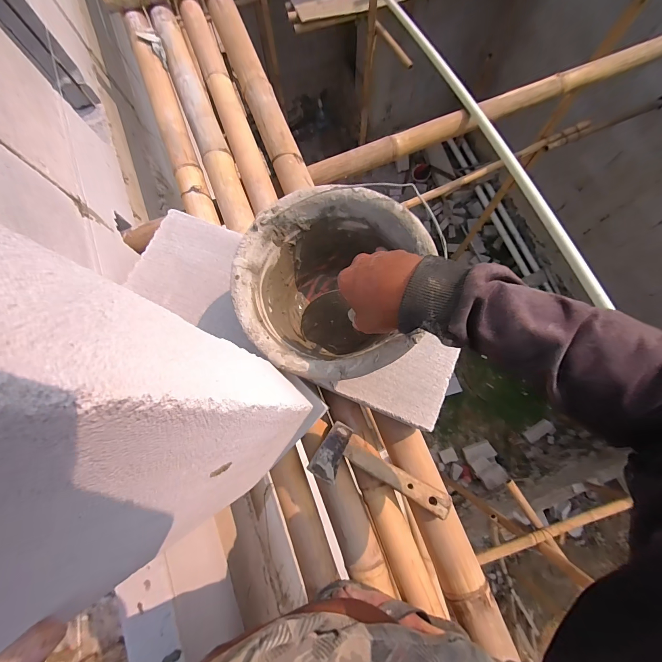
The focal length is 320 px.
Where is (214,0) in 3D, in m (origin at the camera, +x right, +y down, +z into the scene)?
(-0.315, -0.894, 0.857)

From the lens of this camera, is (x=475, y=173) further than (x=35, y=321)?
Yes

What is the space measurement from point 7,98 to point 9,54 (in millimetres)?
118

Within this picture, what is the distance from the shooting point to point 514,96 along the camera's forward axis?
84.4cm

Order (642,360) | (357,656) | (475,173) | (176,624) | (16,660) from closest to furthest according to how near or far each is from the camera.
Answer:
1. (16,660)
2. (642,360)
3. (357,656)
4. (176,624)
5. (475,173)

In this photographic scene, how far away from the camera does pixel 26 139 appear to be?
0.513 metres

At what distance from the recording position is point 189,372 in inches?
5.03

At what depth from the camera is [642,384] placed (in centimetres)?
21.6

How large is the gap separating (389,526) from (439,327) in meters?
0.438

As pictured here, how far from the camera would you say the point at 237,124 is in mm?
754

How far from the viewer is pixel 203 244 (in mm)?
586

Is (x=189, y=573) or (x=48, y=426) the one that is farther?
(x=189, y=573)

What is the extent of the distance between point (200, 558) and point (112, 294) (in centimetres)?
60.2

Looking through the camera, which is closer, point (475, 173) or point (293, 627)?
point (293, 627)

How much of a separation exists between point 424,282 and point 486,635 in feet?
1.893

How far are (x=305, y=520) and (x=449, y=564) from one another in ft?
0.812

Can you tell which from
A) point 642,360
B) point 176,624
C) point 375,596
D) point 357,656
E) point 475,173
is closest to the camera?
point 642,360

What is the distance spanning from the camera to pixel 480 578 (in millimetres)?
513

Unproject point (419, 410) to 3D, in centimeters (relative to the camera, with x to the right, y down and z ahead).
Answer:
(14.0, 12.6, 50.2)

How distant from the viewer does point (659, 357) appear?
0.210 meters

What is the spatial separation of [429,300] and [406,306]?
0.063 feet

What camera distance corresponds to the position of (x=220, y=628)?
0.524 metres

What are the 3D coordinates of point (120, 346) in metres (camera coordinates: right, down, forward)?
(-0.063, 0.005, 0.095)
